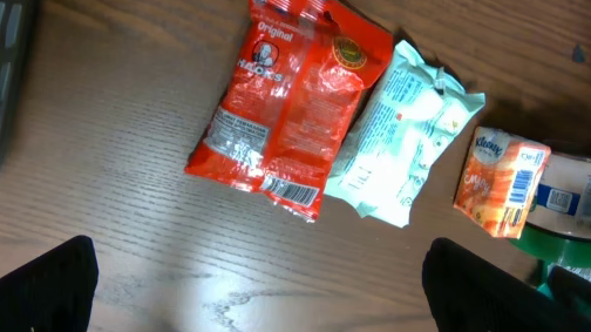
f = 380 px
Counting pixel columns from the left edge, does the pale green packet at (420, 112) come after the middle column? yes
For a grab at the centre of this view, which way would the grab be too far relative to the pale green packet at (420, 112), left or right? left
